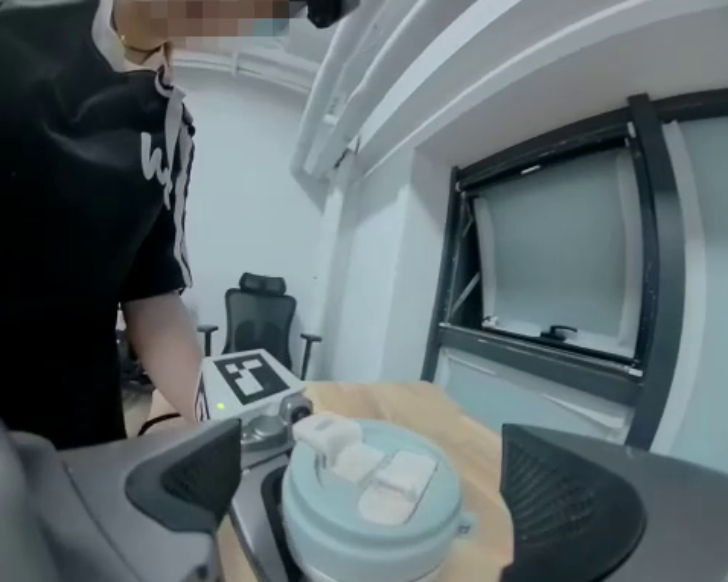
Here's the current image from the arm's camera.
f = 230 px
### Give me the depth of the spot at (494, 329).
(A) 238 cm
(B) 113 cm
(B) 113 cm

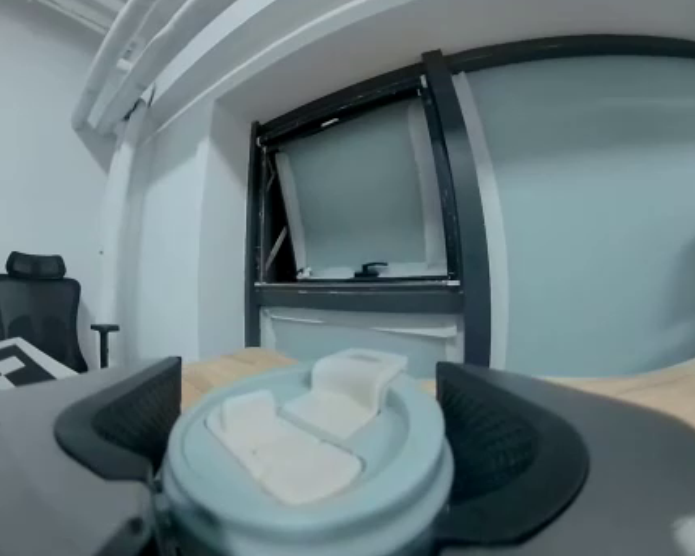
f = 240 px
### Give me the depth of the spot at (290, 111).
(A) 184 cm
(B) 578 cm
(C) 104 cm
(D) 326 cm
(C) 104 cm

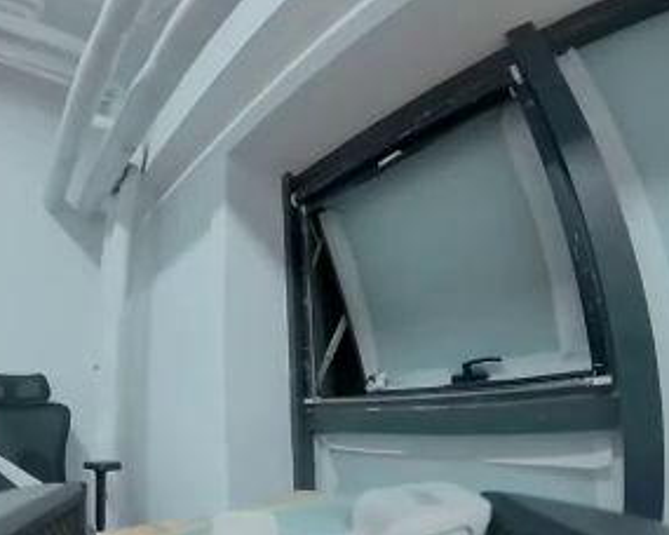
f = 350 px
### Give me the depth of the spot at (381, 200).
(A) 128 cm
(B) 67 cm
(A) 128 cm

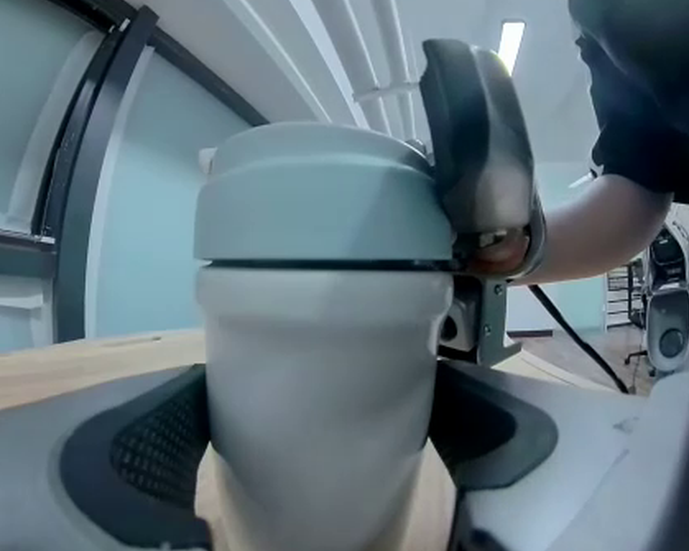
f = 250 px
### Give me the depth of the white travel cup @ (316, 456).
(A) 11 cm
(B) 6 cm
(B) 6 cm

